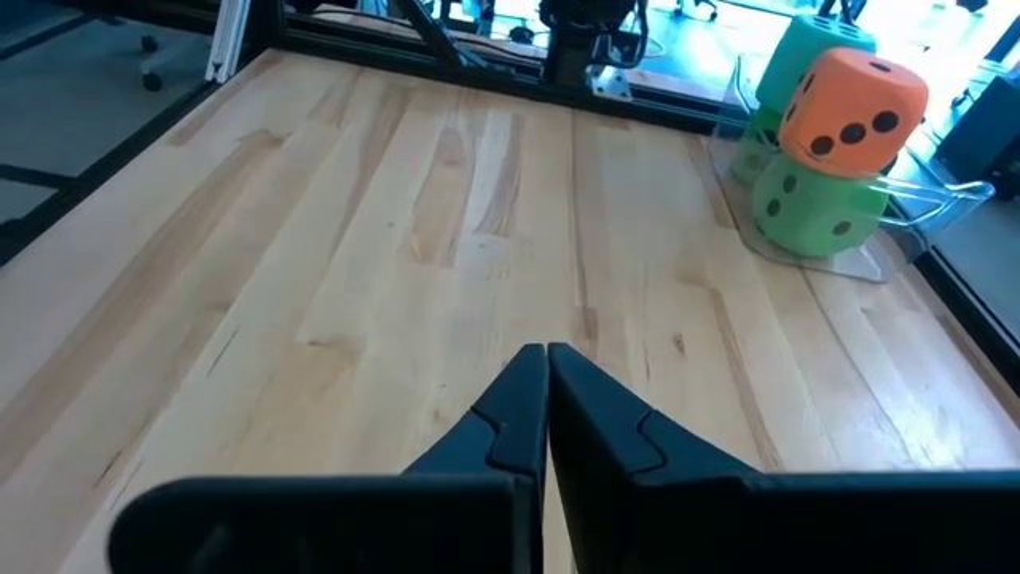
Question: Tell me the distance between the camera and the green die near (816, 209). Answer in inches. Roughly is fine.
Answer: 18

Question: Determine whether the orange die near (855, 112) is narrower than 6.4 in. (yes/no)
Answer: yes

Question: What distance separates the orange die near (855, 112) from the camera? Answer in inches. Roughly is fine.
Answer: 16

